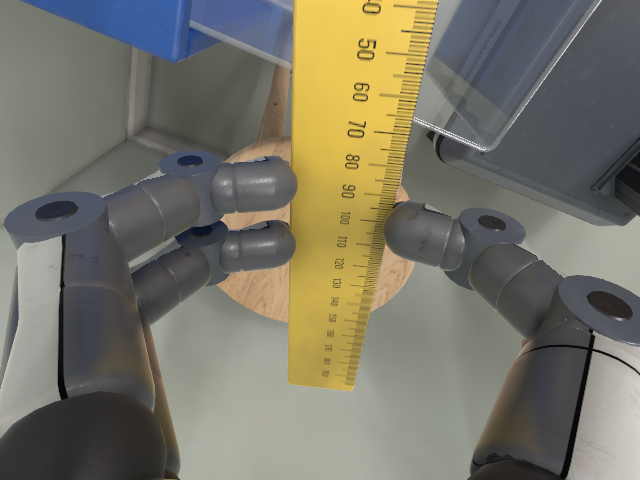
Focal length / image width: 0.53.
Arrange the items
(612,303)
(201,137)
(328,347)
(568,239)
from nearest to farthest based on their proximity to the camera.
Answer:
1. (612,303)
2. (328,347)
3. (201,137)
4. (568,239)

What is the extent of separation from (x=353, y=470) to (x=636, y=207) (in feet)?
2.57

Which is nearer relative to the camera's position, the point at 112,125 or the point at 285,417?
the point at 285,417

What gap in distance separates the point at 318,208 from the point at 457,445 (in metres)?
0.71

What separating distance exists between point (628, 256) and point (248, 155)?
4.758 ft

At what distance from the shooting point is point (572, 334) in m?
0.07

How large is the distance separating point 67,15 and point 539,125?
854 mm

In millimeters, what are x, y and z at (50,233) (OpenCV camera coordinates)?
(-50, -1, 65)

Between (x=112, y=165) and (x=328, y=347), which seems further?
(x=112, y=165)

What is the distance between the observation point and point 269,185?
0.10m

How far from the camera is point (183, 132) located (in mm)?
1090

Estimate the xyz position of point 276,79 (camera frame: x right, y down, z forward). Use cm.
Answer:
(-7.9, -29.1, 63.6)

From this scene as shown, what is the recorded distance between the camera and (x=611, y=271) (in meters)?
1.29

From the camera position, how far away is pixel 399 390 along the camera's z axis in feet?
2.28

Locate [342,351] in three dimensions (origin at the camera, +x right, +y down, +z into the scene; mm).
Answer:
(10, 51, 160)

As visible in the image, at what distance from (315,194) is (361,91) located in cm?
3.4

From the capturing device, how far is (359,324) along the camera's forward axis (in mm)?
148

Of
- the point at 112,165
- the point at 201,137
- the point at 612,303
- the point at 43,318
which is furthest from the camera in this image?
the point at 201,137

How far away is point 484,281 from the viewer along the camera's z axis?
0.09m

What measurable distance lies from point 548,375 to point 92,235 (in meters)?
0.09

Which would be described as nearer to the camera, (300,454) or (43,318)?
(43,318)

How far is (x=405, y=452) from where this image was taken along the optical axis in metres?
0.60

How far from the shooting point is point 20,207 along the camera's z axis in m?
0.07
